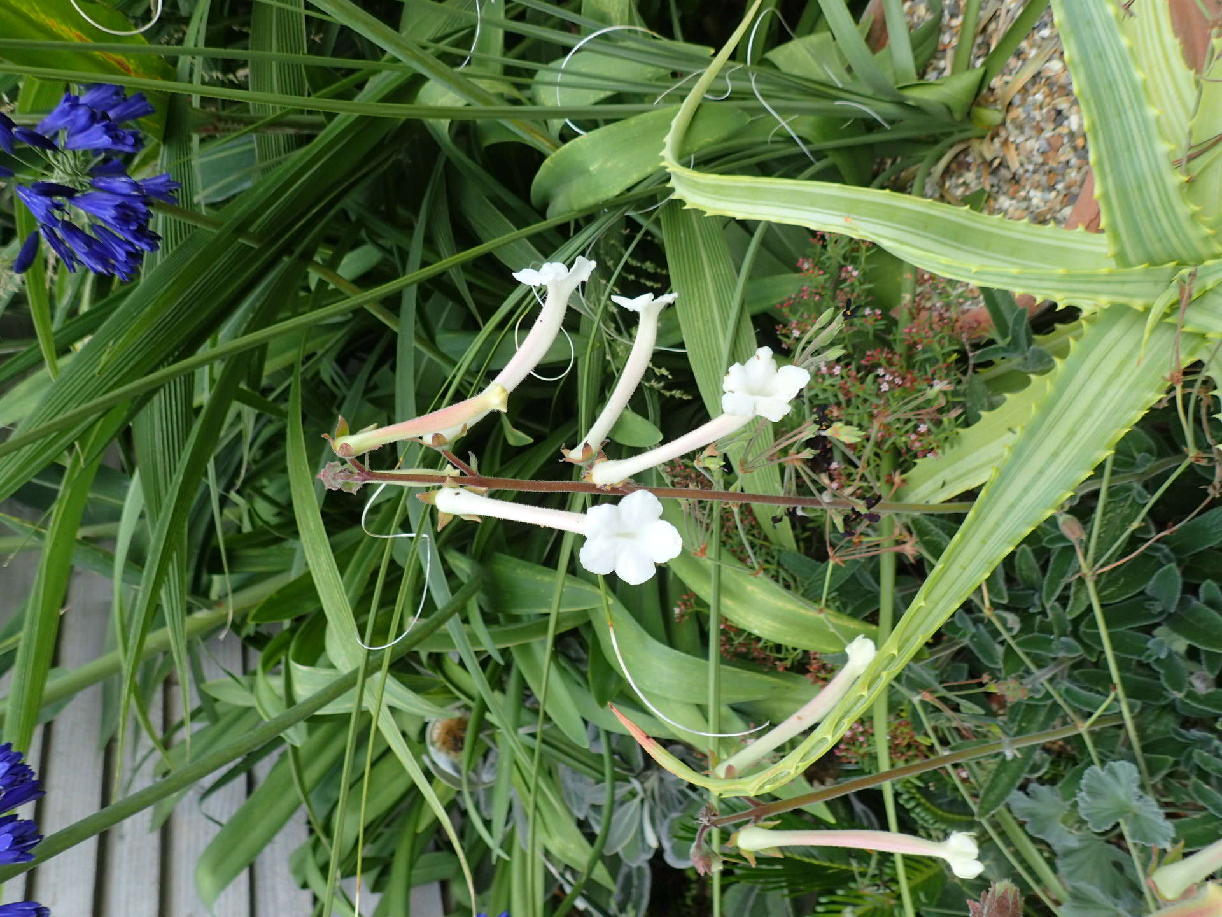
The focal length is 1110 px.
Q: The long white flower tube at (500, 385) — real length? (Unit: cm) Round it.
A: 7 cm
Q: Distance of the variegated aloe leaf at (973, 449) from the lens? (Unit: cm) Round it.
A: 34 cm
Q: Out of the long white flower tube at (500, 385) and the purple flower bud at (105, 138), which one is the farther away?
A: The purple flower bud
